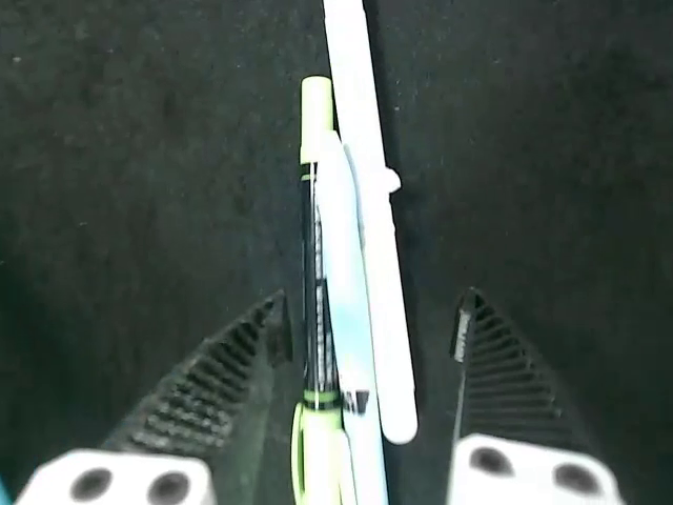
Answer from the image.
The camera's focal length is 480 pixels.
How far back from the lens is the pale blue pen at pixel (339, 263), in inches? 5.5
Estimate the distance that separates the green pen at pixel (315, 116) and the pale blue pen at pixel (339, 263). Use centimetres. 4.6
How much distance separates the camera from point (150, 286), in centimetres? 15.7
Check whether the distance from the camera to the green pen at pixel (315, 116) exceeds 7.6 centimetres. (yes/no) Yes
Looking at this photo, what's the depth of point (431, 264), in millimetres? 152
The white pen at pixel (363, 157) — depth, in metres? 0.144
